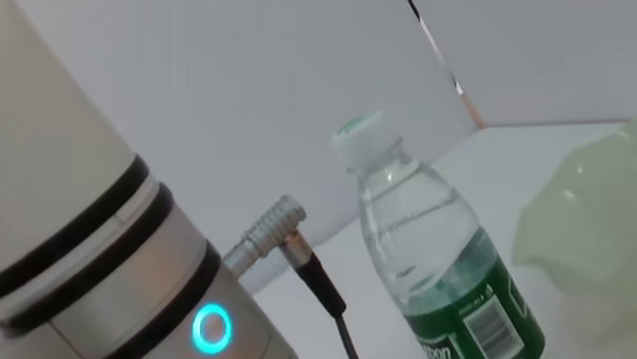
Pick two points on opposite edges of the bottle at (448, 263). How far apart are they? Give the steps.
True size ≈ 5.8 cm
Edges: (391, 296), (489, 240)
Apparent size = √((489 - 391)² + (296 - 240)²) = 113 px
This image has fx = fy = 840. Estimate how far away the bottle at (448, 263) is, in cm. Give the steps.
Depth = focal length · true size / apparent size = 840 · 5.8 / 113 = 43.1 cm
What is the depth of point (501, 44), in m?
0.855
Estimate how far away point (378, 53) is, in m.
0.941
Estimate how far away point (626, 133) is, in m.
0.578
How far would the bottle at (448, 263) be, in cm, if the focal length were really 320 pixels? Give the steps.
Depth = focal length · true size / apparent size = 320 · 5.8 / 113 = 16.4 cm
